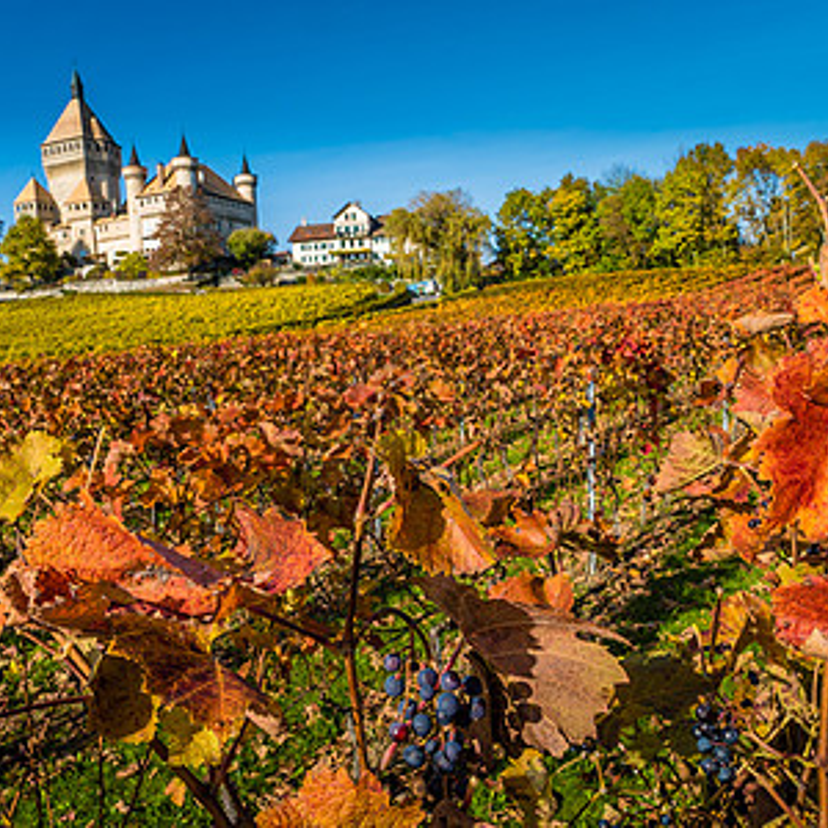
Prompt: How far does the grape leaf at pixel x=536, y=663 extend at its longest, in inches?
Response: Approx. 6.1 inches

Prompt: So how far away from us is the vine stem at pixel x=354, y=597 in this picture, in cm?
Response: Approx. 52.2 centimeters

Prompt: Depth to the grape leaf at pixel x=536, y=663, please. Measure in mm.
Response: Approx. 565 millimeters

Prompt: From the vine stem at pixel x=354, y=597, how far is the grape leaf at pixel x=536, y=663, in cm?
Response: Approx. 14.7 centimeters

